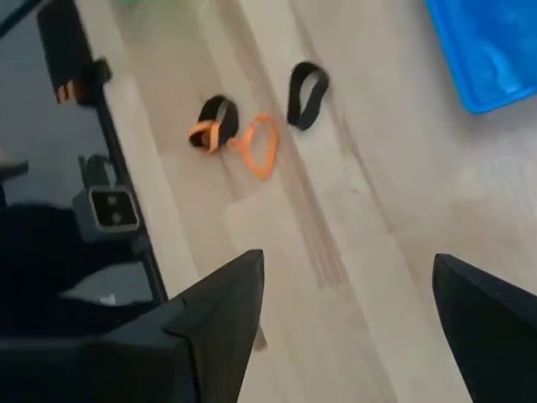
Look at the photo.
Q: What's the spacing between the jaw tips and the blue basket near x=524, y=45? Use inches. No need to be exact.
A: approx. 9 inches
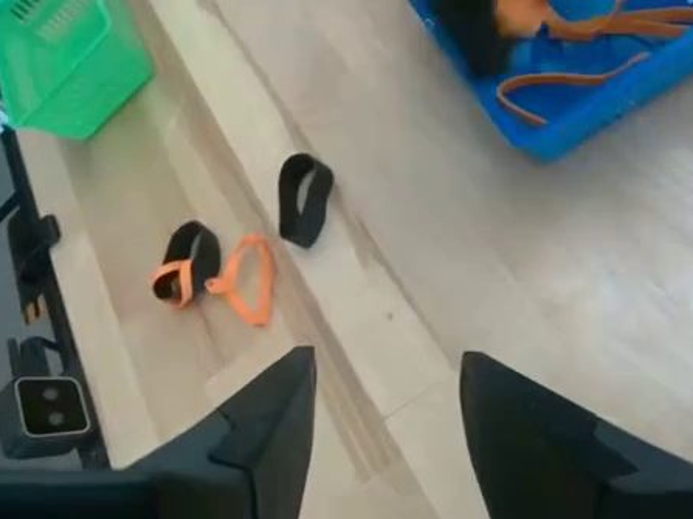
Q: What's the spacing between the jaw tips and the blue basket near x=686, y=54? Use inches. No need to be exact.
A: approx. 7 inches
